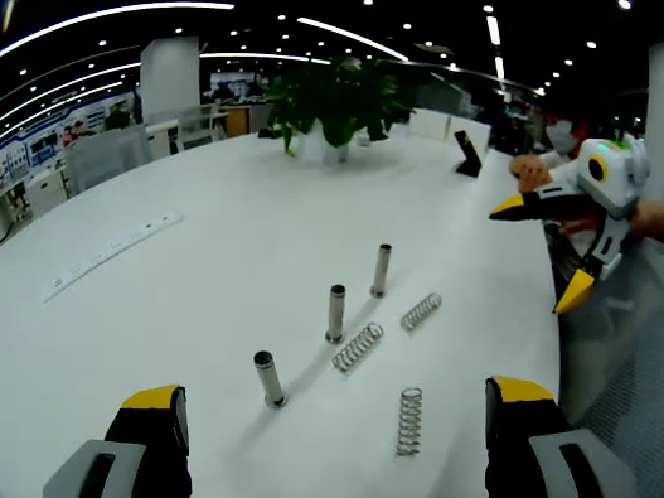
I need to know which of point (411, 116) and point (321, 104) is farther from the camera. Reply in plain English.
Farther: point (411, 116)

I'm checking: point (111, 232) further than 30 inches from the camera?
no

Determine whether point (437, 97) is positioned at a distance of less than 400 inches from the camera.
yes

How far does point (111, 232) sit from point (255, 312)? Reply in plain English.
It's about 14.7 inches.

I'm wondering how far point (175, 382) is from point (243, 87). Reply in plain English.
I'd say 262.1 inches.

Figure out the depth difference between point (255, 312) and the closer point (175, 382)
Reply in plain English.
That's about 3.0 inches.

